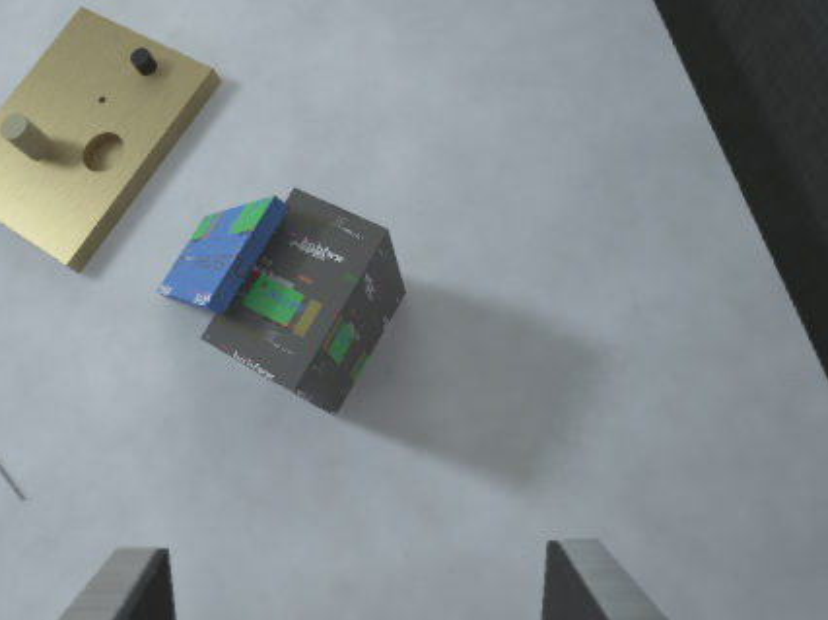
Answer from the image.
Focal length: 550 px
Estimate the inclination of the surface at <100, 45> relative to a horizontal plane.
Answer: About 0°
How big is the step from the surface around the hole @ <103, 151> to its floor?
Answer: About 1 centimetre
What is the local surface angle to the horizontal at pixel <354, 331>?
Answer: About 90°
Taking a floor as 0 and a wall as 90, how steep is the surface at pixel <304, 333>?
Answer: About 0°
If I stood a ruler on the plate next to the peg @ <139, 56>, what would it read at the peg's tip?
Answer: About 1 centimetre
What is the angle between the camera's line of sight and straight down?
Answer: About 20°
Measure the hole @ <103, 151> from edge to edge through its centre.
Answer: About 3 centimetres
